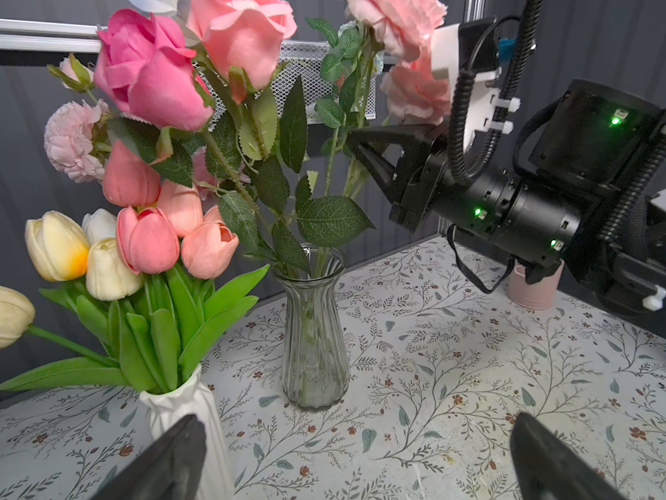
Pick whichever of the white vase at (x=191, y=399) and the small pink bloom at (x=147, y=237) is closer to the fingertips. The small pink bloom
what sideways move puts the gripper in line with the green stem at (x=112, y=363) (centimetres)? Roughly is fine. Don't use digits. Nineteen centimetres left
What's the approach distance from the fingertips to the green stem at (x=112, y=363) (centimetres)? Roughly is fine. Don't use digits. Twelve centimetres
